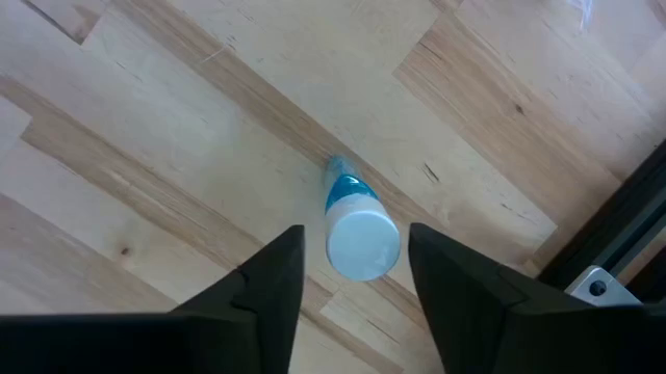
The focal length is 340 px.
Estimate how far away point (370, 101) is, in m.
0.179
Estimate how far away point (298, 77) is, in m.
0.174
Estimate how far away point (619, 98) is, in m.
0.189
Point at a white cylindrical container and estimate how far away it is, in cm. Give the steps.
Pixel: (361, 230)
Opposite edges: (326, 219), (388, 216)
Size in the image = sqrt((388 - 326)^2 + (219 - 216)^2) = 62 px
True size ≈ 1.9 cm
Depth = focal length * true size / size in the image = 340 * 1.9 / 62 = 10.4 cm
